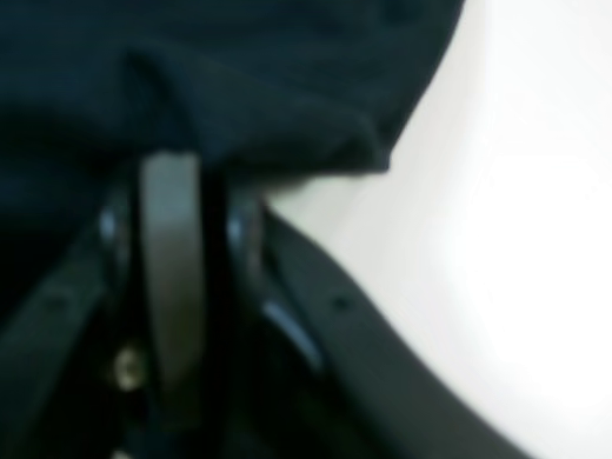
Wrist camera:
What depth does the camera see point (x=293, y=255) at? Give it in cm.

9.4 centimeters

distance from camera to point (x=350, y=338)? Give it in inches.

3.0 inches

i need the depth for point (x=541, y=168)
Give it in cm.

19.2 centimeters

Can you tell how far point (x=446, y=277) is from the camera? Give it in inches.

7.2 inches

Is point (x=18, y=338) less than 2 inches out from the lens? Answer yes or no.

No

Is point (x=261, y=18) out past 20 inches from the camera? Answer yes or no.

No

